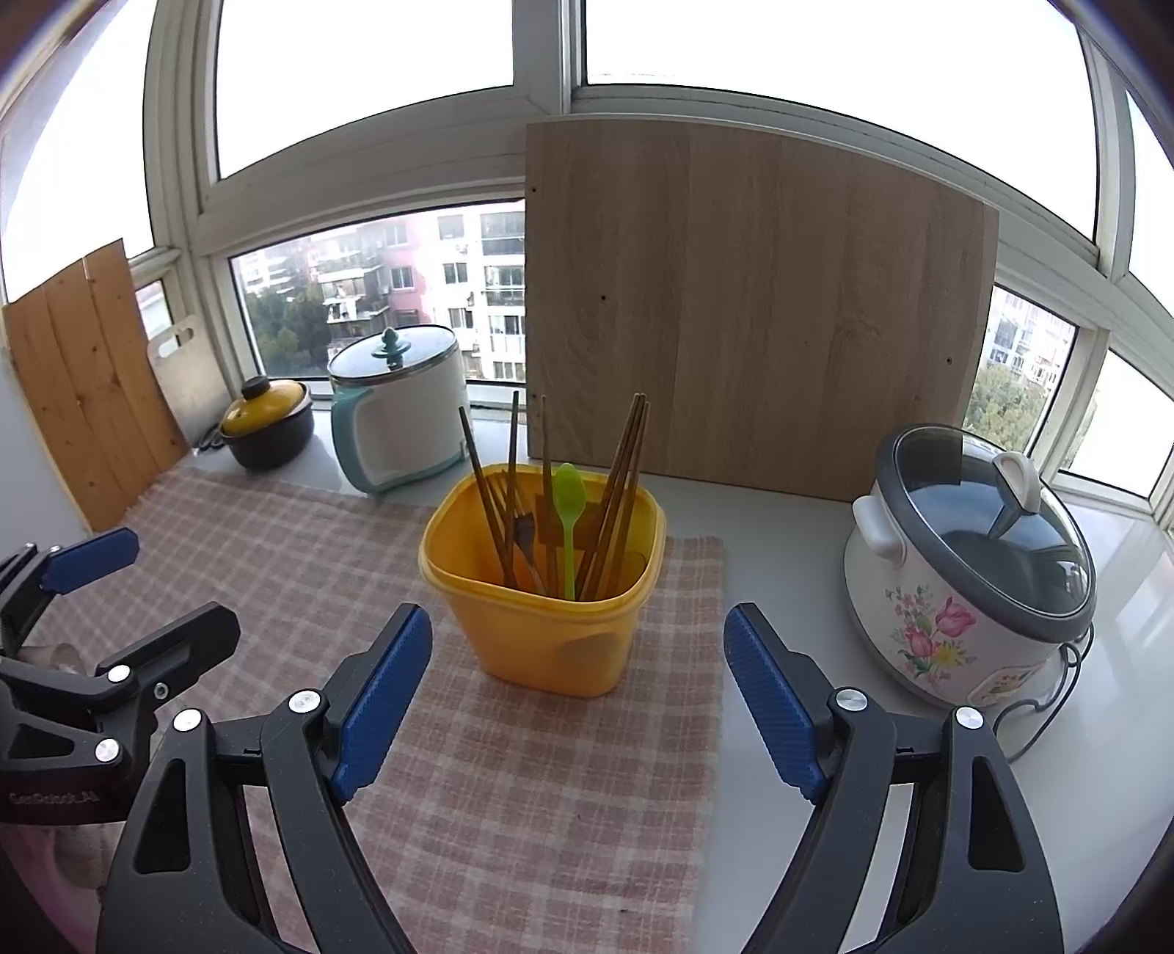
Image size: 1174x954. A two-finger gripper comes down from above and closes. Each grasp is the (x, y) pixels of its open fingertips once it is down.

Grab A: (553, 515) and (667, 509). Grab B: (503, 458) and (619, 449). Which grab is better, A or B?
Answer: A

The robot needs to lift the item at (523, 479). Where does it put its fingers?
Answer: [[590, 441], [671, 436]]

